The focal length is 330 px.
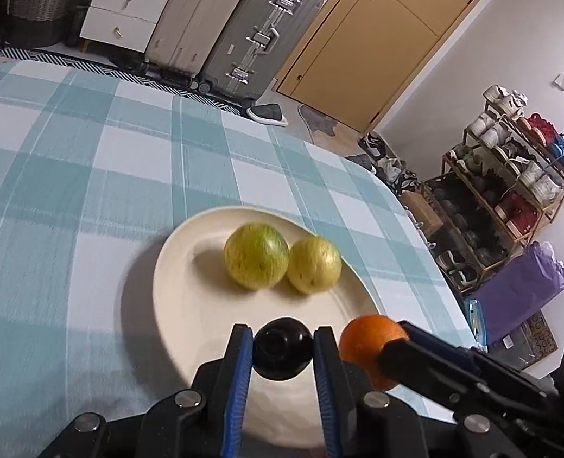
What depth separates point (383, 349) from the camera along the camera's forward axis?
0.153m

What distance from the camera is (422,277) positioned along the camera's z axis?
0.456 m

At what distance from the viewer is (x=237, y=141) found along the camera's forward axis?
0.424m

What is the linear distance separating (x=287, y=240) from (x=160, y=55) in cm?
146.2

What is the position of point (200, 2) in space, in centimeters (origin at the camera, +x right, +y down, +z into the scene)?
(-36.2, -101.2, 120.7)

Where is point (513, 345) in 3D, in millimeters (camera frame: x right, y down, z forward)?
(1183, 573, 1322)

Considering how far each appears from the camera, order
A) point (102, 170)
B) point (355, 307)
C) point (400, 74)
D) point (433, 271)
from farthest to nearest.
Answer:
1. point (400, 74)
2. point (433, 271)
3. point (355, 307)
4. point (102, 170)

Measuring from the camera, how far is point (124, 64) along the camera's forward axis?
133.5cm

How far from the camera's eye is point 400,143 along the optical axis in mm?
2407

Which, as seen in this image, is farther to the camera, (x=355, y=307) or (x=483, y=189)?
(x=483, y=189)

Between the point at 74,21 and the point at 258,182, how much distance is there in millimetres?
1543

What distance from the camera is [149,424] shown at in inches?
2.68

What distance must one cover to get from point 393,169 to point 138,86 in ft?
6.125

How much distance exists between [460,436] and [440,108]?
8.284ft

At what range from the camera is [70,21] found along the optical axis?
1.136 metres

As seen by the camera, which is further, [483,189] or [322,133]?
[322,133]

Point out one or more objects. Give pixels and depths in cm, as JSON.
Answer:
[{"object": "shelf rack", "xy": [508, 179], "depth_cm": 146.0}, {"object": "dark round fruit", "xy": [282, 356], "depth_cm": 12.3}, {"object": "cream plate", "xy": [195, 310], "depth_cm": 22.0}]

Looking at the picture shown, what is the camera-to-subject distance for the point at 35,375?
0.133m
